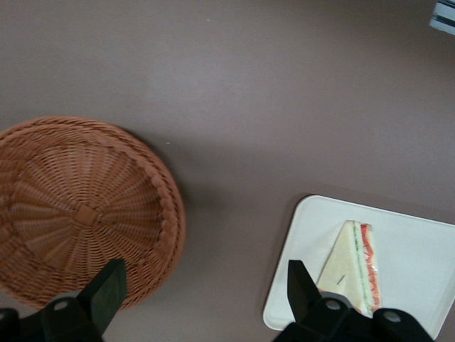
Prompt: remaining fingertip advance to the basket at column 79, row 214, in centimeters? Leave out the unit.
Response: 25.0

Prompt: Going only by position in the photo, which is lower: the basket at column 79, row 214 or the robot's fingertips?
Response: The robot's fingertips

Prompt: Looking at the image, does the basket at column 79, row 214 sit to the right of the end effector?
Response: No

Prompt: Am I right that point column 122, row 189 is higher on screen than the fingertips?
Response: Yes

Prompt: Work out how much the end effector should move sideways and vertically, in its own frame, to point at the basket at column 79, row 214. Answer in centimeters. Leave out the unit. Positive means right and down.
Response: -21.5, 4.9

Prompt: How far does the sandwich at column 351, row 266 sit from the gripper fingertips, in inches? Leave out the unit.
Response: 14.0

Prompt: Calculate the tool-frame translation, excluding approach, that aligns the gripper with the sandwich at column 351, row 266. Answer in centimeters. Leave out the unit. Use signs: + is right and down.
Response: 20.8, 13.9

